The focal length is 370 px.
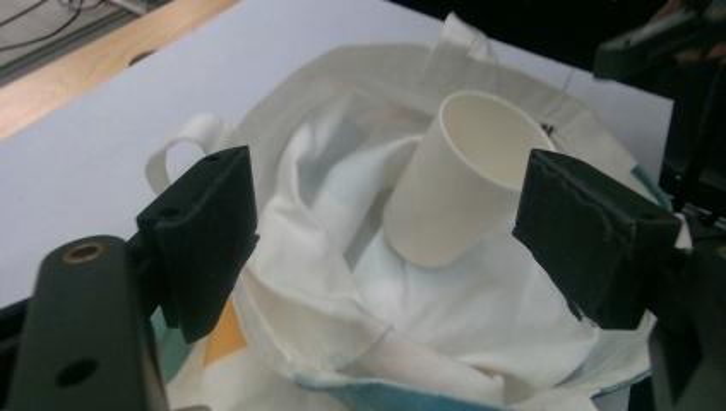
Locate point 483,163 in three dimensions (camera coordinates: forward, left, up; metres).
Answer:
(0.224, -0.073, 0.025)

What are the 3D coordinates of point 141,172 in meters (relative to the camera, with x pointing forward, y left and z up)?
(0.303, 0.182, 0.028)

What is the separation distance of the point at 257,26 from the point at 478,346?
1.342 ft

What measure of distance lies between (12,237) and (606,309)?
1.155ft

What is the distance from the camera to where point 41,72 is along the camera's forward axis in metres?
0.395

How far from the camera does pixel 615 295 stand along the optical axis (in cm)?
7.5

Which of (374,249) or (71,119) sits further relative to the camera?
(71,119)

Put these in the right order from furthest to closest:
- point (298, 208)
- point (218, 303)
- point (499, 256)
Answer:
point (499, 256), point (298, 208), point (218, 303)

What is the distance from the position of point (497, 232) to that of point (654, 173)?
0.593 ft

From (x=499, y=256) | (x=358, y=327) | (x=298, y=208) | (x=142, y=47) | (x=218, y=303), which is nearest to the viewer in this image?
(x=218, y=303)

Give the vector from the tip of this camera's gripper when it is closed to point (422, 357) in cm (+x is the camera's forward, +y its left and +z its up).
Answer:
(6.6, -2.3, -7.5)

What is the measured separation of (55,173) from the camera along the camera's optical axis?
0.972 feet

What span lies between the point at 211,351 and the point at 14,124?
32.9 centimetres

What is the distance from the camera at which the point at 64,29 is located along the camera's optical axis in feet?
4.934

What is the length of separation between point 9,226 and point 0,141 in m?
0.097

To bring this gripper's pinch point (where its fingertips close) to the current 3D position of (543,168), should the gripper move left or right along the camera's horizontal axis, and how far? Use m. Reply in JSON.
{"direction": "right", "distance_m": 0.041}

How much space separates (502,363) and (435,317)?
2.44 inches

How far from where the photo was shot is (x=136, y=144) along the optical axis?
32.0 centimetres

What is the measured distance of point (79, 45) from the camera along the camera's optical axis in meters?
1.446

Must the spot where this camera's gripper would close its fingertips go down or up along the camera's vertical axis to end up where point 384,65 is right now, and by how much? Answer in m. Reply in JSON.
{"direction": "up", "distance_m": 0.086}

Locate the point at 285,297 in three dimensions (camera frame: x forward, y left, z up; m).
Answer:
(0.178, 0.037, -0.044)

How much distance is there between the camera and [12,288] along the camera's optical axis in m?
0.240

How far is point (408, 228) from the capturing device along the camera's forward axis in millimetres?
244

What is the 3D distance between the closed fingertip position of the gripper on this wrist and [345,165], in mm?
145

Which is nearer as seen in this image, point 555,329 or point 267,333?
point 267,333

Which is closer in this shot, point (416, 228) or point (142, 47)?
point (416, 228)

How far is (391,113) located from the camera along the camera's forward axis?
0.887 ft
